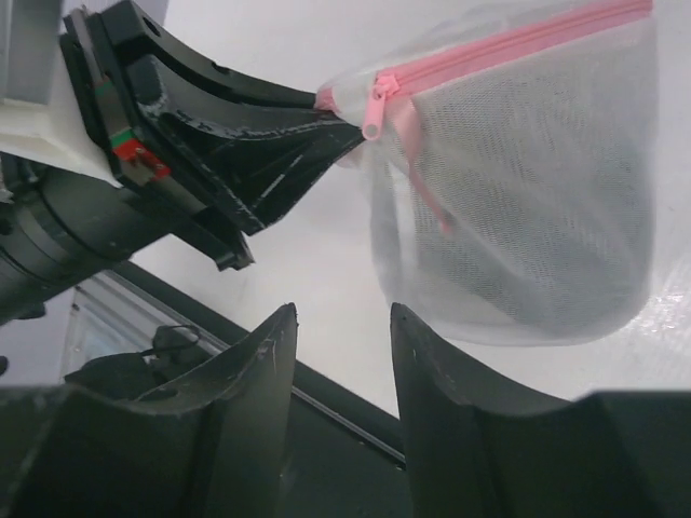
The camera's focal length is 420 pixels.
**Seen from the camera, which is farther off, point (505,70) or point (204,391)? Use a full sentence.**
When point (505,70) and point (204,391) are compared by camera distance, the farther is point (505,70).

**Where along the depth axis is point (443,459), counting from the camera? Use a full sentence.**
From where the picture was taken, point (443,459) is about 6.8 centimeters away.

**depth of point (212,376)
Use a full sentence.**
In this image, the depth of point (212,376) is roughly 8.4 centimeters.

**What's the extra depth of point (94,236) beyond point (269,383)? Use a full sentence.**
Along the viewing axis, point (94,236) lies beyond point (269,383) by 7.7 centimeters.

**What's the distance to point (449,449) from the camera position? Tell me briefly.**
Measured from the camera, point (449,449) is 6.4 centimeters away.

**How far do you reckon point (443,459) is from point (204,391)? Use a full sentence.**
The actual distance between point (443,459) and point (204,391) is close to 4.3 centimeters.

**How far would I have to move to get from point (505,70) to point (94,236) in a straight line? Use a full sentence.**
The direct distance between point (505,70) and point (94,236) works out to 18.0 centimeters.

